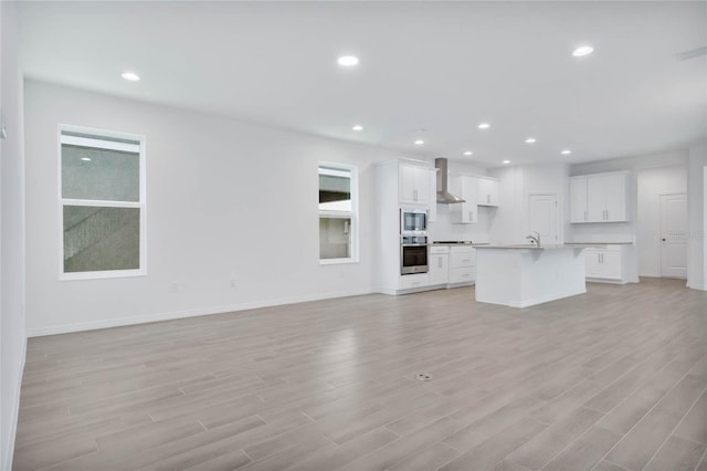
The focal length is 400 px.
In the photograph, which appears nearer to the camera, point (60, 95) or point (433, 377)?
point (433, 377)

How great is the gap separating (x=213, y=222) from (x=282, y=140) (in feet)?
5.63

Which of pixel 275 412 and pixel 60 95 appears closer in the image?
pixel 275 412

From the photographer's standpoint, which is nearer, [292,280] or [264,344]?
[264,344]

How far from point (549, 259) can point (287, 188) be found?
442 centimetres

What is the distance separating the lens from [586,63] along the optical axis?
152 inches

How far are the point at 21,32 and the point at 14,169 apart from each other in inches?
59.3

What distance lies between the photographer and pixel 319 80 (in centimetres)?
425

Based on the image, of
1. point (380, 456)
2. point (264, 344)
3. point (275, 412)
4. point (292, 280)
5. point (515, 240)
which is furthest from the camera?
point (515, 240)

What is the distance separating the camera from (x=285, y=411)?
95.4 inches

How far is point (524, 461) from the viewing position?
187 cm

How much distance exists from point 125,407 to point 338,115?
4261 millimetres

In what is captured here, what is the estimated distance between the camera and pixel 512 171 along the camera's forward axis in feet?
32.0

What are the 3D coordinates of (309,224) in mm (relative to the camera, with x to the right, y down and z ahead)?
(-722, -174, 6566)

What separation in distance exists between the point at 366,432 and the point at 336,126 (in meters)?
4.80

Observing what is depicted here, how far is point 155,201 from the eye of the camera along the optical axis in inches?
198

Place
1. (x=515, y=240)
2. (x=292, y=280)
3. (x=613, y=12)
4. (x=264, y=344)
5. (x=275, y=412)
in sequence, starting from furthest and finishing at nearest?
(x=515, y=240)
(x=292, y=280)
(x=264, y=344)
(x=613, y=12)
(x=275, y=412)

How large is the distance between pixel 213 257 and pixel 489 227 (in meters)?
7.11

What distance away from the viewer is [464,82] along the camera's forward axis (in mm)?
4320

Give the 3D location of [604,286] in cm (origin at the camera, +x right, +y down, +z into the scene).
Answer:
(516, 106, 816)

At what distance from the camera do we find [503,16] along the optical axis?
9.86 feet

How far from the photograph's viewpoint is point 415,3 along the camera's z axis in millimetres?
2857

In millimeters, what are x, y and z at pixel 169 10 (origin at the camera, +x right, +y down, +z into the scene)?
(-1359, -1661, 2934)
